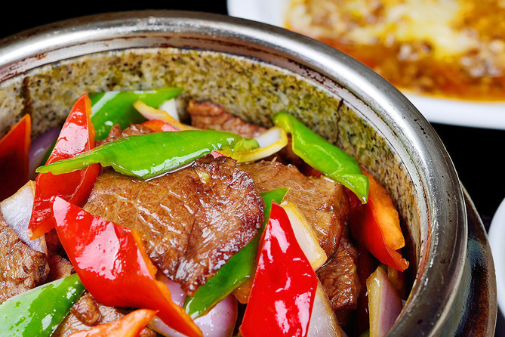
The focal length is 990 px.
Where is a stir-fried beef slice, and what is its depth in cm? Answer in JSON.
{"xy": [183, 216], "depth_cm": 31.6}
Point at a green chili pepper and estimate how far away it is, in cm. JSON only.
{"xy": [148, 153], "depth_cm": 32.6}
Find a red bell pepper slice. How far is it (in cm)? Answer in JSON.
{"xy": [278, 306], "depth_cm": 30.3}
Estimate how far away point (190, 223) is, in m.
0.32
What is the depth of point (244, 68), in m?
0.36
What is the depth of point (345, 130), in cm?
35.8
